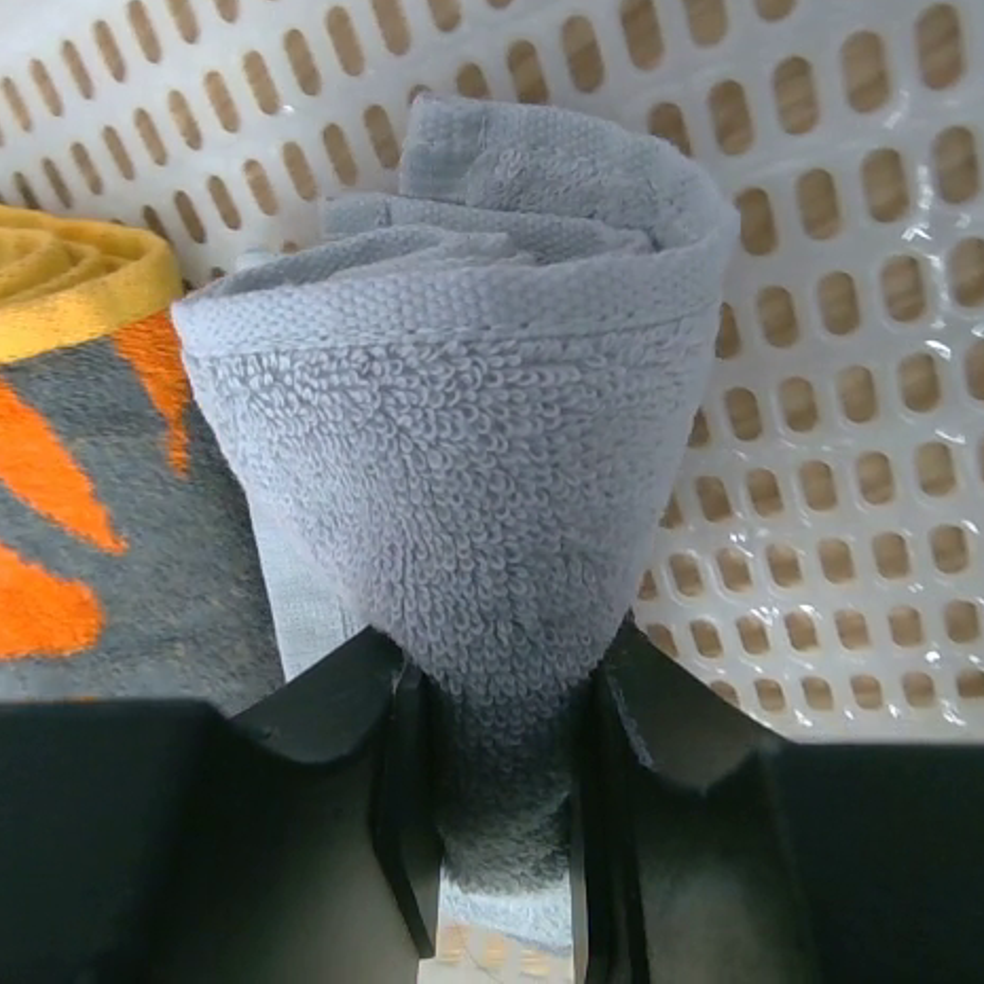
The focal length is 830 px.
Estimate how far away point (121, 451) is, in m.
0.167
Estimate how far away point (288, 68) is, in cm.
14.6
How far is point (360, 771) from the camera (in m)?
0.044
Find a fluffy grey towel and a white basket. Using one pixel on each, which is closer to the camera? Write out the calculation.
Fluffy grey towel: pixel (447, 396), depth ≈ 8.4 cm
White basket: pixel (927, 538), depth ≈ 14.7 cm
Comparison: 8.4 < 14.7
Answer: fluffy grey towel
